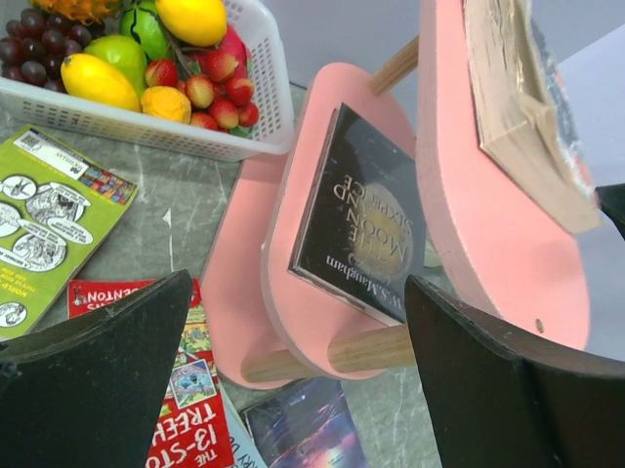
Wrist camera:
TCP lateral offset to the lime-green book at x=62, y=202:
Left by 25.0 cm
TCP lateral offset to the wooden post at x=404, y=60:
Right by 11.9 cm
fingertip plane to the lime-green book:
18.8 cm
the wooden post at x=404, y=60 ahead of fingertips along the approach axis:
39.6 cm
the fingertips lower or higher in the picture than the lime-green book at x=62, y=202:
Lower
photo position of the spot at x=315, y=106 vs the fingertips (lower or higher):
Higher
